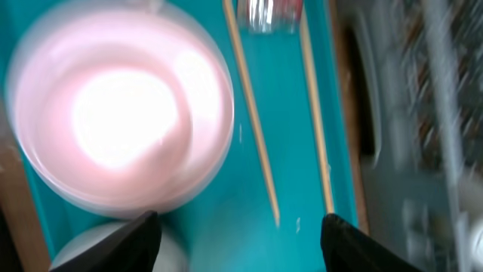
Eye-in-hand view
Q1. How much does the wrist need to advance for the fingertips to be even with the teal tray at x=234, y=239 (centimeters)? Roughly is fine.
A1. approx. 12 cm

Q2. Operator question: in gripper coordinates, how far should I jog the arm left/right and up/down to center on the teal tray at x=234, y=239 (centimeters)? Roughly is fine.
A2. 1 cm to the left, 14 cm down

